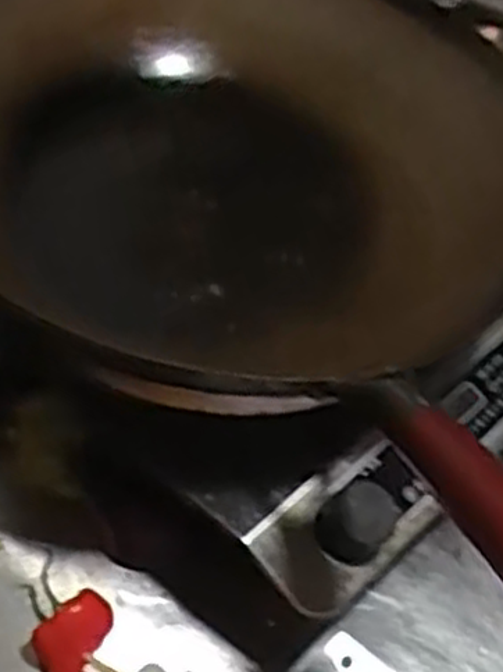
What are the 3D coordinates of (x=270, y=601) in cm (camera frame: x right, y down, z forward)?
(1.2, 16.1, 58.0)

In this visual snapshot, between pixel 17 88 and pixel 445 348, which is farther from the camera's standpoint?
pixel 17 88

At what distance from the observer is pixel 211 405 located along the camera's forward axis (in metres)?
0.556

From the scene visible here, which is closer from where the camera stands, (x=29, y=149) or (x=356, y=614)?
(x=356, y=614)

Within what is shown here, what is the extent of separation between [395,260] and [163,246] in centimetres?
15.8

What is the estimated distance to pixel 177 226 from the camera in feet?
2.194

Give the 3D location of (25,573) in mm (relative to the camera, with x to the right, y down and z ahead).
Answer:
(-137, 144, 571)

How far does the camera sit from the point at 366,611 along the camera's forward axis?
579mm

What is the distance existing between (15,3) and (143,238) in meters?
0.183

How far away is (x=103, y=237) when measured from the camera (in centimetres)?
67.9

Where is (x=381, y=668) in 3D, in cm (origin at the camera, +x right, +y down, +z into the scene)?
(7.6, 19.3, 55.8)

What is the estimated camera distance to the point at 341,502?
535 mm

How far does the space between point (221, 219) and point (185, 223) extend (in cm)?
2.6

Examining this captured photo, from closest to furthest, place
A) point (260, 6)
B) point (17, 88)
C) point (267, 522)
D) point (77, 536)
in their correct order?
1. point (267, 522)
2. point (77, 536)
3. point (17, 88)
4. point (260, 6)

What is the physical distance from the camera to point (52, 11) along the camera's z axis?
70.2 cm

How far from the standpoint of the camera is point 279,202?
0.650 m

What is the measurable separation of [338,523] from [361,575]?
34mm

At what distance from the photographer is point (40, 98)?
693 mm

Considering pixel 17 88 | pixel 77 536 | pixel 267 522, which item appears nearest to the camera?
pixel 267 522

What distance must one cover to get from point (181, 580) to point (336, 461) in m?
0.123

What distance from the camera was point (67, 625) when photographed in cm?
52.7

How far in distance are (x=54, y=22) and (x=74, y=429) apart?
0.970 feet

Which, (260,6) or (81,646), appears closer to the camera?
(81,646)
